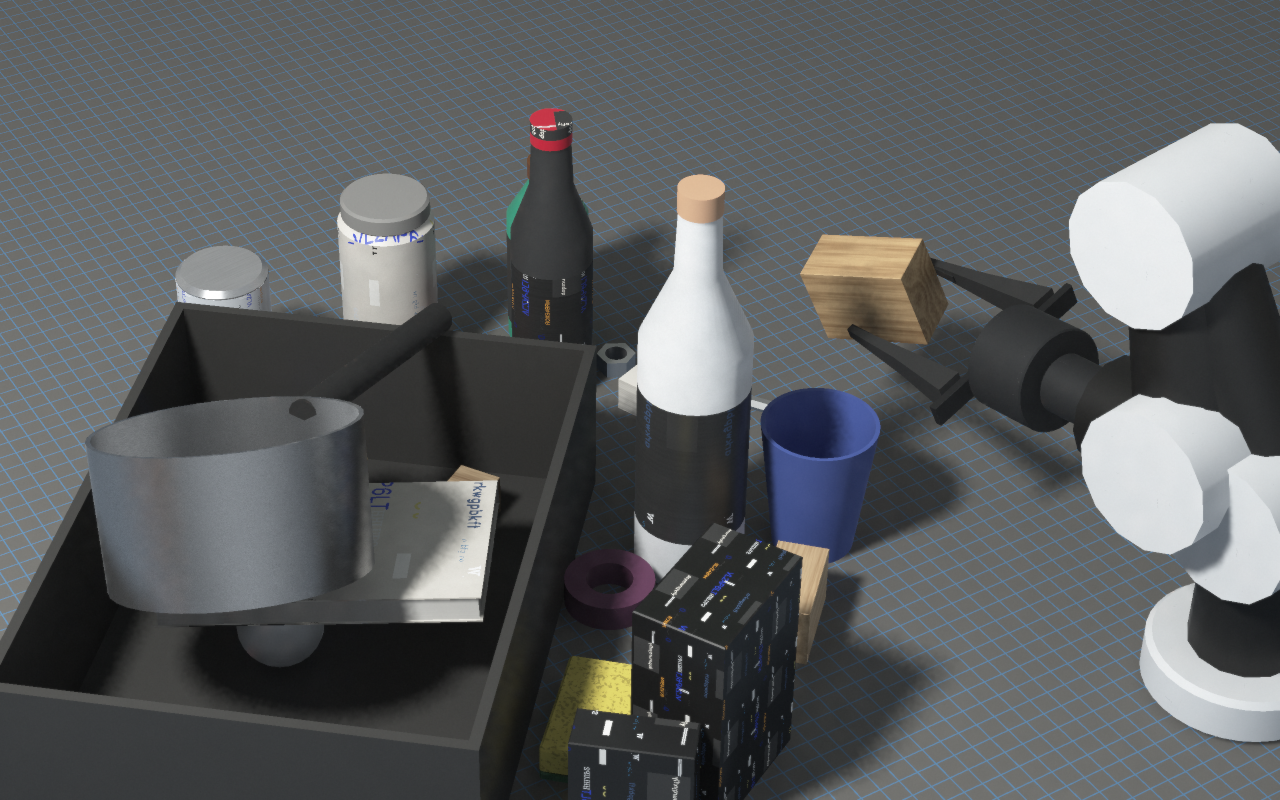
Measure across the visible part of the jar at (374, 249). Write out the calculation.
Physical size ≈ 6.9 cm
Endpoints: (339, 251), (435, 247)
Size in pixels = sqrt((435 - 339)^2 + (251 - 247)^2) = 96 px
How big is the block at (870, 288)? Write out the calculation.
Physical size ≈ 9.7 cm
Endpoints: (805, 286), (943, 292)
Size in pixels = sqrt((943 - 805)^2 + (292 - 286)^2) = 138 px
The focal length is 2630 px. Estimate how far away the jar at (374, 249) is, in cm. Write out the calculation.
Depth = focal length * physical size / size in pixels = 2630 * 6.9 / 96 = 189.0 cm
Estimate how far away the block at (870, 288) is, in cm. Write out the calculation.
Depth = focal length * physical size / size in pixels = 2630 * 9.7 / 138 = 184.9 cm
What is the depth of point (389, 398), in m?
1.867
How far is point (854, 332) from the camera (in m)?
1.836
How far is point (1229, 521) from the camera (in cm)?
160.7
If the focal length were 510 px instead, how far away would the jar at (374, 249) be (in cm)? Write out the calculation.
Depth = focal length * physical size / size in pixels = 510 * 6.9 / 96 = 36.7 cm
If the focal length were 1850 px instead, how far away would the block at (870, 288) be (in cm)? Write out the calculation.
Depth = focal length * physical size / size in pixels = 1850 * 9.7 / 138 = 130.0 cm
